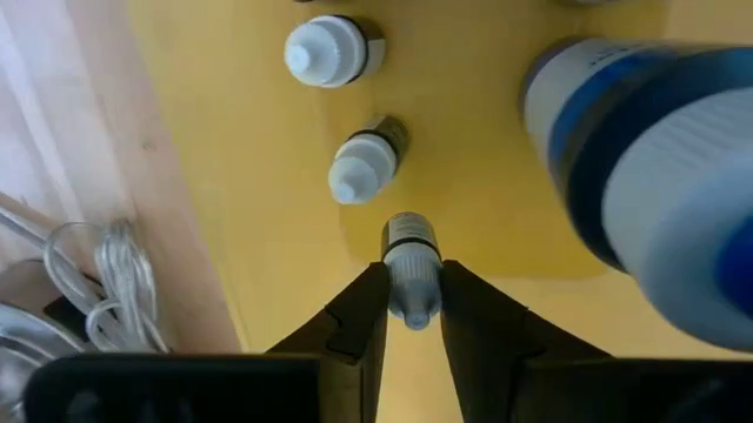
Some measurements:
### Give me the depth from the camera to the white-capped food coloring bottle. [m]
0.100

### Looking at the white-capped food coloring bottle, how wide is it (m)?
0.013

